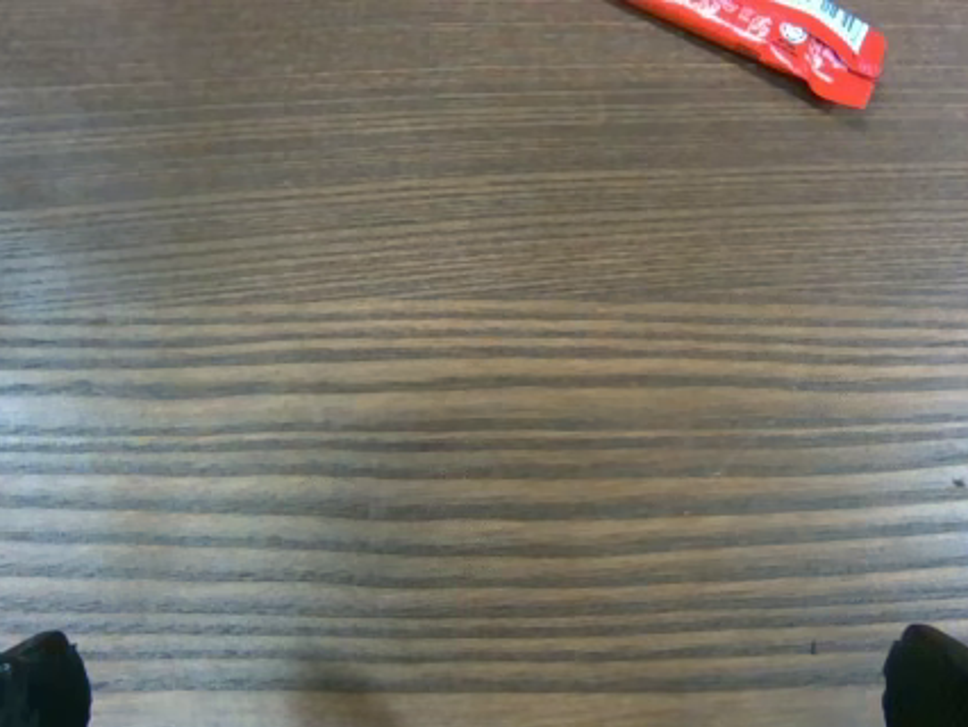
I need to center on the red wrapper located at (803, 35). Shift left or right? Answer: Right.
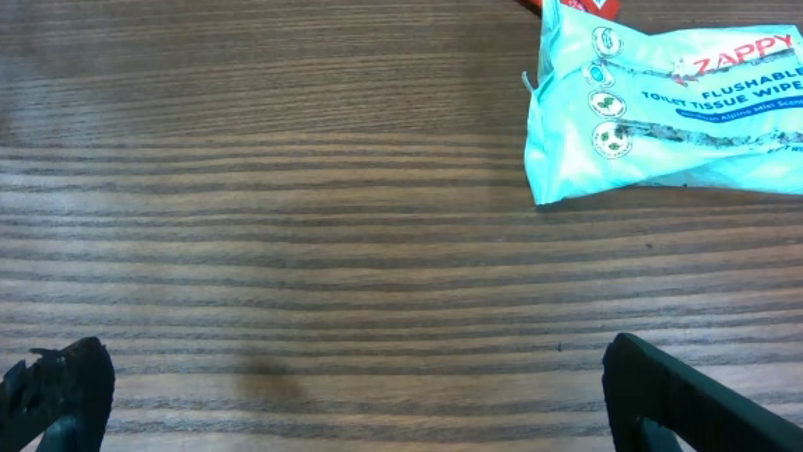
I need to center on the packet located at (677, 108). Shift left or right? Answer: Right.
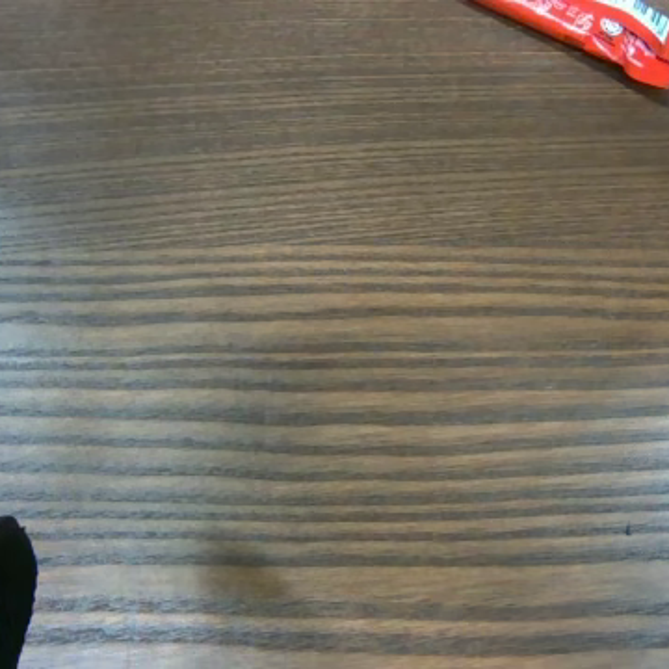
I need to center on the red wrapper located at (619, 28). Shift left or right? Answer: Right.
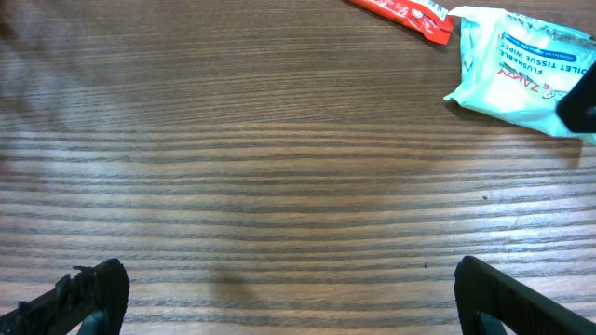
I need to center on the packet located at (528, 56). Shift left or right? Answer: Right.
